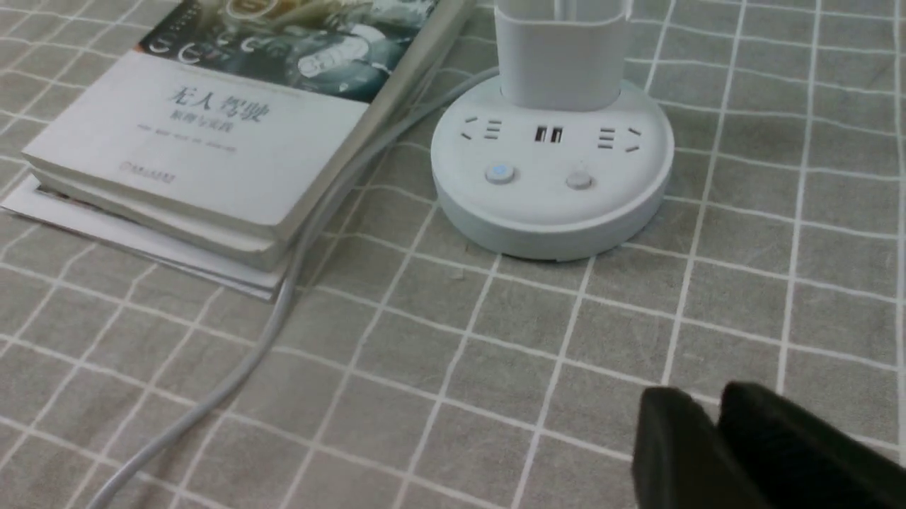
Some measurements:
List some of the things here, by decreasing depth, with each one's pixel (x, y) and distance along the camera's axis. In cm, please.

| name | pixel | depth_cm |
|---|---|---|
| book | [33, 200] | 40.3 |
| book | [223, 129] | 38.1 |
| white round device | [515, 181] | 34.2 |

